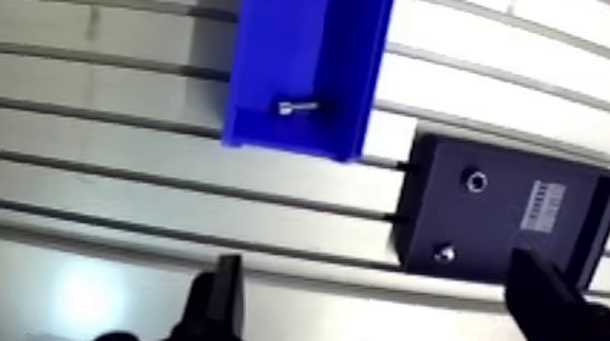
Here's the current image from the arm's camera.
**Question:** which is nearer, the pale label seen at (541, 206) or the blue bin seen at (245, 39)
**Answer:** the blue bin

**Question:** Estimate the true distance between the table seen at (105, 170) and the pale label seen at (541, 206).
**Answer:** 40.9 centimeters

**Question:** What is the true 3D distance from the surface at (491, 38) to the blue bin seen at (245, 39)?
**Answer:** 21.9 centimeters

